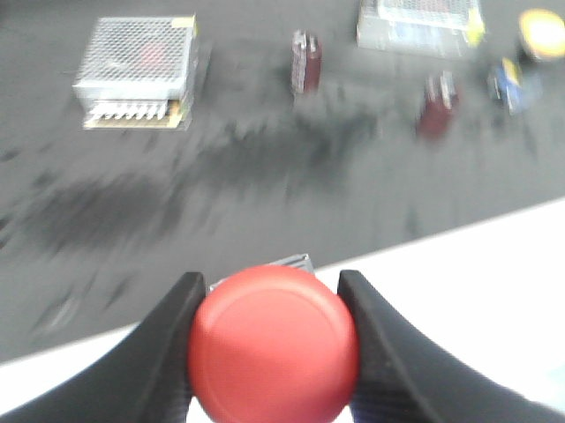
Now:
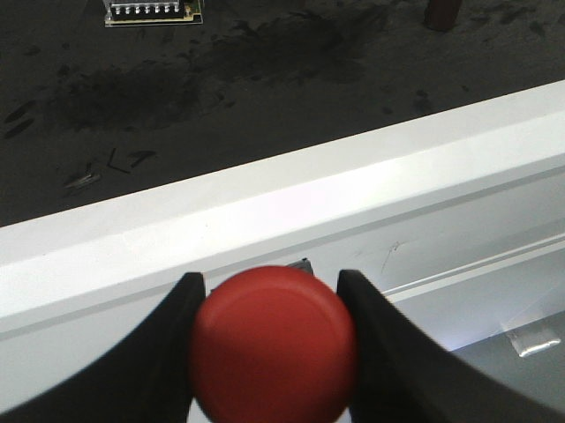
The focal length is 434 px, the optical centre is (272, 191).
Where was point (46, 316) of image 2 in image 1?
out of view
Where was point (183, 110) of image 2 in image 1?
[164, 234]
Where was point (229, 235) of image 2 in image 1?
hidden
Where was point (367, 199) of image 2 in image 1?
hidden
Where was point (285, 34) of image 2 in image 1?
[273, 145]
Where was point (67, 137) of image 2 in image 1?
[39, 264]
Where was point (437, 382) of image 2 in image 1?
on the gripper
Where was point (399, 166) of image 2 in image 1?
hidden
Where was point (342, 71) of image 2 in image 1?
[329, 192]
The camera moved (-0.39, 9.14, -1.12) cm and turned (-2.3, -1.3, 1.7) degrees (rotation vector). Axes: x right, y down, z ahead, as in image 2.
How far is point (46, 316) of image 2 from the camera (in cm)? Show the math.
Match in image 1: out of view, so can't triangulate
Depth ≈ 25.9 cm
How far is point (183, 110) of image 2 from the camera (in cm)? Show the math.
Match in image 1: (164, 234)
Lens distortion: small
With the camera's turn undone = (164, 234) rotated by (2.3, 1.3, -1.7) degrees = (176, 219)
Parallax in y = 219 − 110 = 109 px
Pixels from centre = 219 − 191 = 28 px
Depth = (focal length × move down − pixels from centre × move ahead) / parallax = (434 × 9.14 − 28 × (-1.12)) / 109 = (3966.76 − (-31.36)) / 109 = 3998.12 / 109 = 36.7 cm
